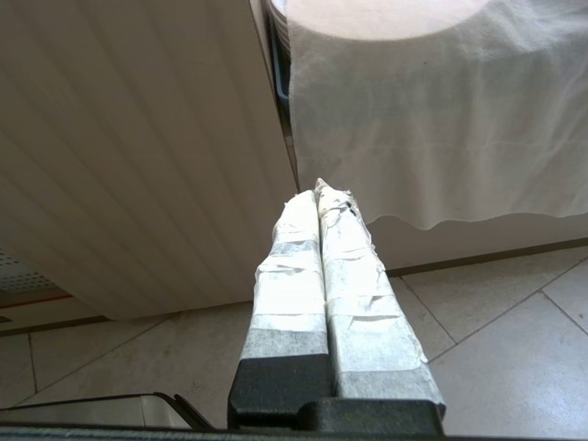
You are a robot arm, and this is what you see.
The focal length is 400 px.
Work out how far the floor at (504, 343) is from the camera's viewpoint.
Around 0.666 m
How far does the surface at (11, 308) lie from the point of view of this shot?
Around 0.736 m
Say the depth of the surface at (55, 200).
Around 0.454 m
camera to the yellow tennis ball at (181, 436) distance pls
Not in frame
